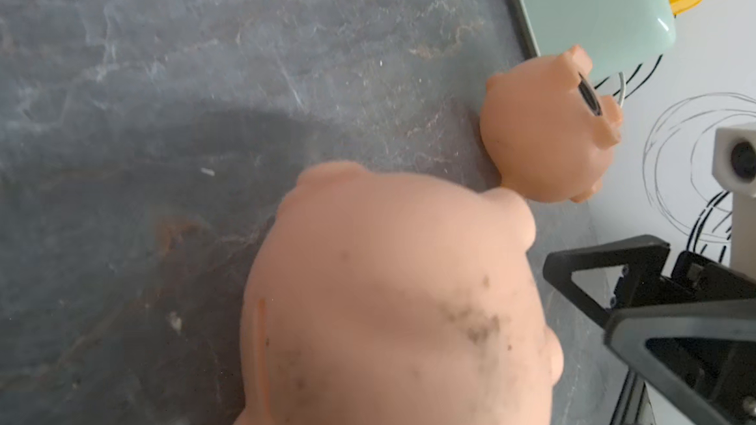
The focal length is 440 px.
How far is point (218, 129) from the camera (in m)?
0.18
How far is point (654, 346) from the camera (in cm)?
18.8
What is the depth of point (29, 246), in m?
0.12
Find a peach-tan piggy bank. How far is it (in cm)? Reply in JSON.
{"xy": [547, 122], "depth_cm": 33.1}
